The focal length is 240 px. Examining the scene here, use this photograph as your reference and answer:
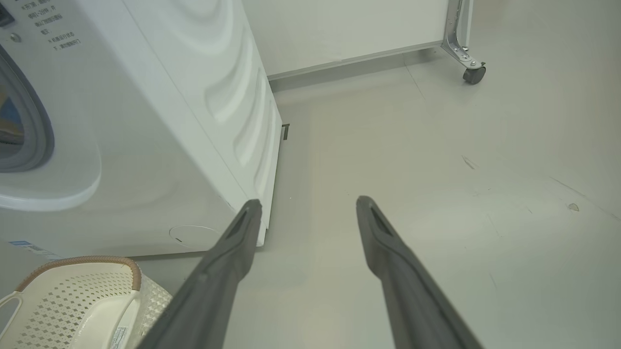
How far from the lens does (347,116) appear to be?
75.6 centimetres

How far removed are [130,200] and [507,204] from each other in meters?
0.666

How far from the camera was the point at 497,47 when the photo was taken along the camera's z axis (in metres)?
0.843

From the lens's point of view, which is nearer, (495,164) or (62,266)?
(62,266)

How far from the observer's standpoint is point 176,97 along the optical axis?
0.278m

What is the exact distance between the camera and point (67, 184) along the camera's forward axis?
361 mm

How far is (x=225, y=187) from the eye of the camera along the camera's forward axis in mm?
367

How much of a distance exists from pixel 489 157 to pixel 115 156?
0.699 m

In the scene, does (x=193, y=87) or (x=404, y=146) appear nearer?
(x=193, y=87)

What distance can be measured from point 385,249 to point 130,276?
0.523 m

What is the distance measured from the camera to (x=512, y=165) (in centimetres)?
52.0

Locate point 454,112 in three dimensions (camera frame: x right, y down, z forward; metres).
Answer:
(0.405, -0.174, 0.668)

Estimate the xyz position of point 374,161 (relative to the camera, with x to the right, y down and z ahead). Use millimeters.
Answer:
(164, -33, 612)

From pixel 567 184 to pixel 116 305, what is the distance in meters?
0.957

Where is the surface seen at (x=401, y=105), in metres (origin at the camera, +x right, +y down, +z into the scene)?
(0.281, -0.214, 0.740)

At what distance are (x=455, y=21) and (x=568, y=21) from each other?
56.0 cm

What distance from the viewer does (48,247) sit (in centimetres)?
50.9

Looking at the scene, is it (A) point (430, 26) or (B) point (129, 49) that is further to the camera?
(A) point (430, 26)

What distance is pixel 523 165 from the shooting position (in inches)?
20.20

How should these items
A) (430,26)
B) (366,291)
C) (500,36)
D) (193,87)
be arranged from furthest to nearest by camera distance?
(500,36), (430,26), (366,291), (193,87)

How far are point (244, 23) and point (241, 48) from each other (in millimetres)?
96

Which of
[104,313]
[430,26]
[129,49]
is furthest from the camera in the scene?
[430,26]

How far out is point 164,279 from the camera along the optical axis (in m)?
0.507
